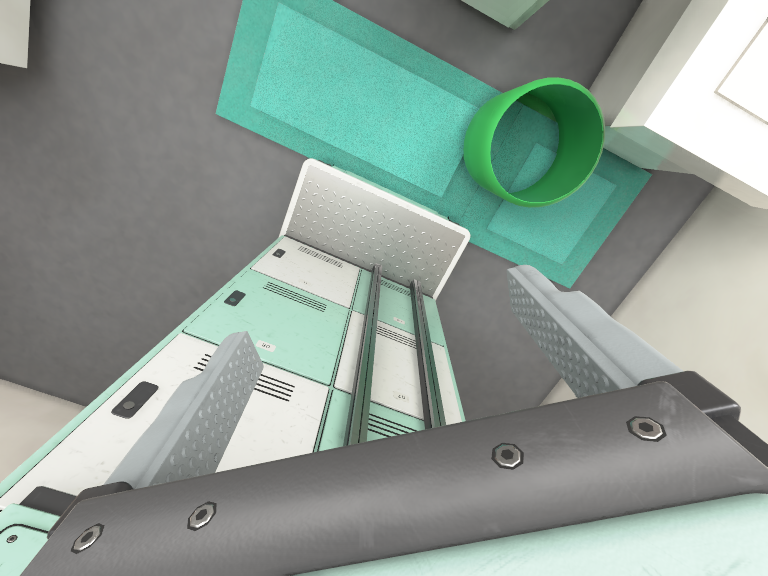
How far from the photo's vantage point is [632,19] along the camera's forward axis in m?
1.05

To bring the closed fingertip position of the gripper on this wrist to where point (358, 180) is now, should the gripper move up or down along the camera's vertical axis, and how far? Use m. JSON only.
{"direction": "up", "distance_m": 0.346}

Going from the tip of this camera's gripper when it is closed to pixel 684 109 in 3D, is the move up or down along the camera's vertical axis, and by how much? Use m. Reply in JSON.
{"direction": "up", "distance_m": 0.360}

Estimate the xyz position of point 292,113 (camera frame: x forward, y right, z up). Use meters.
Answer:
(1.154, -0.298, 0.568)

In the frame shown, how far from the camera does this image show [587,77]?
1119mm

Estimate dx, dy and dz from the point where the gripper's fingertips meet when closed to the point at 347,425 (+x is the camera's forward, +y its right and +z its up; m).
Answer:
(0.387, -0.053, -0.195)

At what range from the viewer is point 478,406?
64.34 inches

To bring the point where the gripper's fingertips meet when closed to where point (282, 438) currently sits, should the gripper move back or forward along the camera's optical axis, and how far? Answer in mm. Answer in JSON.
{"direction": "forward", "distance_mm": 331}

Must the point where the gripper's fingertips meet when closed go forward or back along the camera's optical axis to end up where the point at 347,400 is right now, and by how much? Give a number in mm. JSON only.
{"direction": "forward", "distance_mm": 448}

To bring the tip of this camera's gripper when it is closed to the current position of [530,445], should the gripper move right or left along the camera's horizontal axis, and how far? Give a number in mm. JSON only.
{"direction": "right", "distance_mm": 25}

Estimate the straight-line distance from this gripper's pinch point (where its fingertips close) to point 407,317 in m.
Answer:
0.84

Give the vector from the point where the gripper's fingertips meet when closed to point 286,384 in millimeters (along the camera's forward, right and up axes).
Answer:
(420, -155, -142)

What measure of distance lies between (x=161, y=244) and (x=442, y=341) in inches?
44.44

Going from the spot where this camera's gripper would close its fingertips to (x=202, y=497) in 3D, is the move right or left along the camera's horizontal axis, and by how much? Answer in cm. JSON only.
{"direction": "left", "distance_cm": 2.9}

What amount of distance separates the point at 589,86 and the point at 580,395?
1.37m

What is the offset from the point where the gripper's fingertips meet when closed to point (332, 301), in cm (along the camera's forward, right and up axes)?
(73.6, -12.7, -2.0)

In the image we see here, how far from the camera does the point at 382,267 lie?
120.3 cm

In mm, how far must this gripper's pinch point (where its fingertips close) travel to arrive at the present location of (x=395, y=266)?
1053

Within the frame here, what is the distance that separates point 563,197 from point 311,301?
736 millimetres

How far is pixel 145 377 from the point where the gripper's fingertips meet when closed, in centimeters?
46.5
